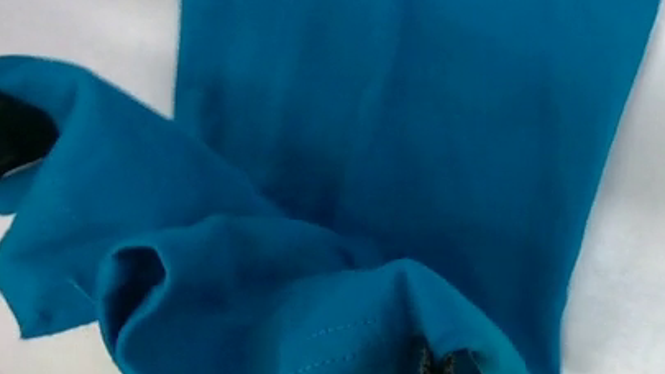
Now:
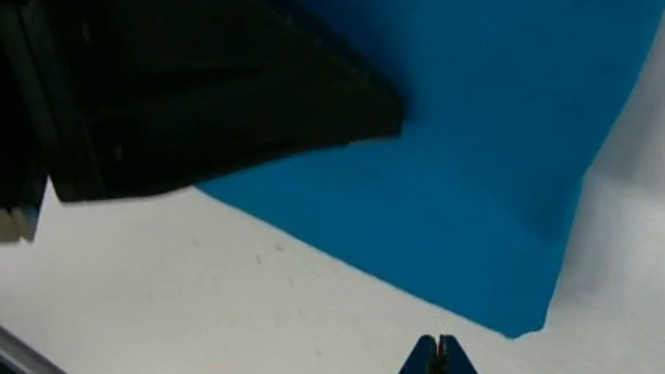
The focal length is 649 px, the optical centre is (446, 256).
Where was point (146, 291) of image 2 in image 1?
hidden
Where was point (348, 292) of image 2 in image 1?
hidden
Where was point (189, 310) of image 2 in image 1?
hidden
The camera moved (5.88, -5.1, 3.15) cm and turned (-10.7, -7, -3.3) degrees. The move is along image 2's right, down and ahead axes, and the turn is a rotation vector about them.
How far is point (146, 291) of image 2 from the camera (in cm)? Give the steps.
Match in image 1: hidden, so can't triangulate
Depth by eye: about 32.8 cm
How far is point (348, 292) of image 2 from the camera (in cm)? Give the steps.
Match in image 1: hidden, so can't triangulate
Depth by eye: about 26.6 cm
